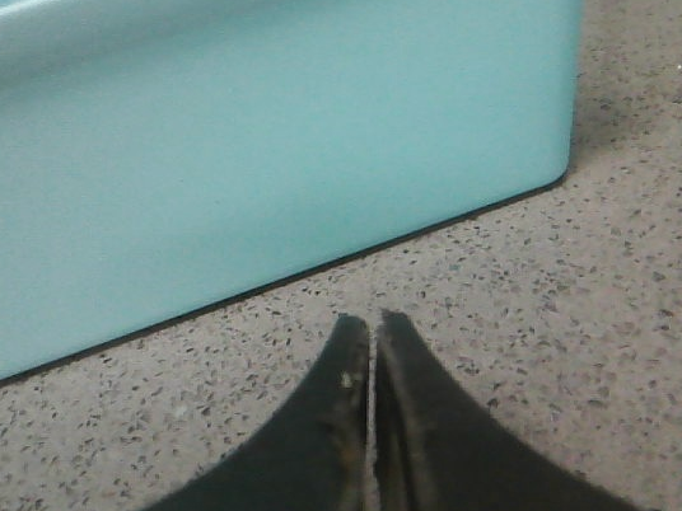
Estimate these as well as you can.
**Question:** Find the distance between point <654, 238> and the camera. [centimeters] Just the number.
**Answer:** 18.4

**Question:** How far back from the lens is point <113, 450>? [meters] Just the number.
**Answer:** 0.172

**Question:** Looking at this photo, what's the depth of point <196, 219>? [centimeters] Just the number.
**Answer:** 17.6

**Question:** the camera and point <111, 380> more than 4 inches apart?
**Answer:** Yes.

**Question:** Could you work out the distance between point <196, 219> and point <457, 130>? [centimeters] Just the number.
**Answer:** 7.9

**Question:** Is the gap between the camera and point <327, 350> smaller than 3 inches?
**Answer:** No.

